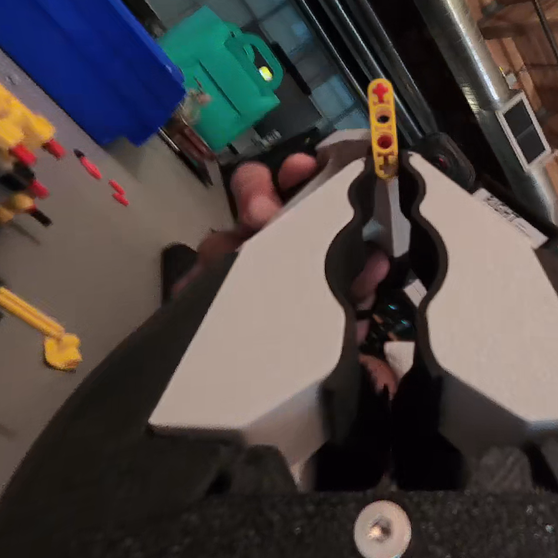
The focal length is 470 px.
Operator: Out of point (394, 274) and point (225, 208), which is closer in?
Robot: Point (394, 274)
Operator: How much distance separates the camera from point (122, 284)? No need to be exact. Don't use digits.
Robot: Thirty-five centimetres
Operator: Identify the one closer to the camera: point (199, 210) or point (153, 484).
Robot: Point (153, 484)
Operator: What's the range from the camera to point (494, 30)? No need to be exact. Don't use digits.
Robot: Three hundred sixty-five centimetres
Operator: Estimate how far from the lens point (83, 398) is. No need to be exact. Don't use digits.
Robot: Eight centimetres
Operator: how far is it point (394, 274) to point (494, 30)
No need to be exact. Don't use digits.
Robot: Four hundred fifty centimetres
